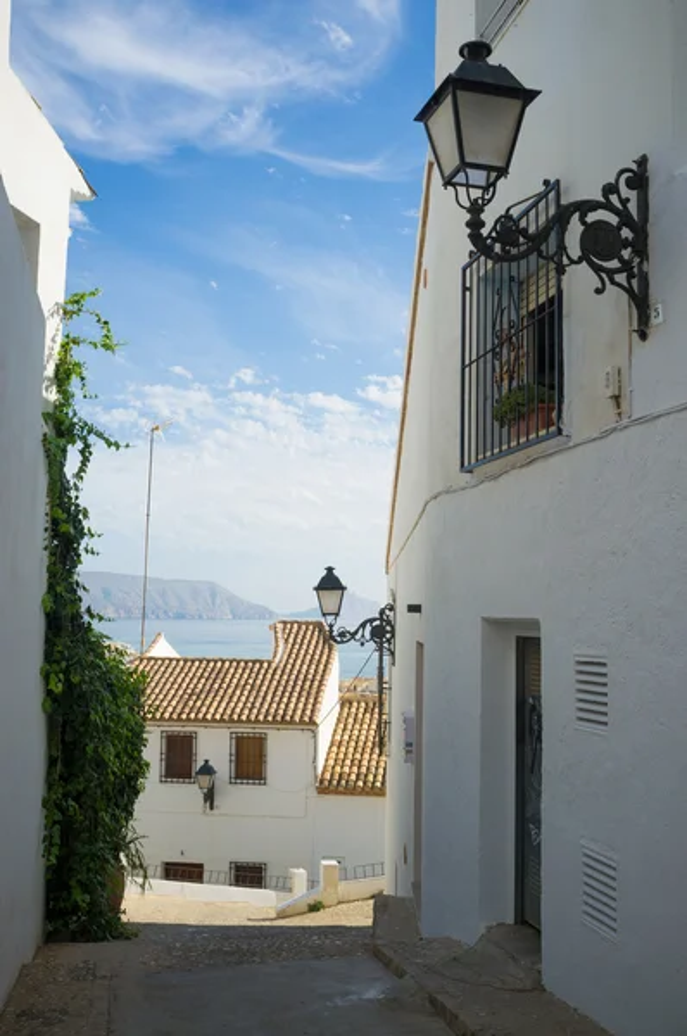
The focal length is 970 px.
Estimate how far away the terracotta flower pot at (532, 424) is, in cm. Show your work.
Edge pixels: (518, 438), (555, 406)
Real size ≈ 29.4 cm
Size in the image = sqrt((555 - 518)^2 + (438 - 406)^2) = 49 px
Distance = focal length * real size / size in the image = 970 * 29.4 / 49 = 582.0 cm
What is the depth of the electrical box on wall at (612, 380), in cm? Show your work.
Edge pixels: (612, 366), (613, 398)
Real size ≈ 15.9 cm
Size in the image = sqrt((613 - 612)^2 + (398 - 366)^2) = 32 px
Distance = focal length * real size / size in the image = 970 * 15.9 / 32 = 482.0 cm
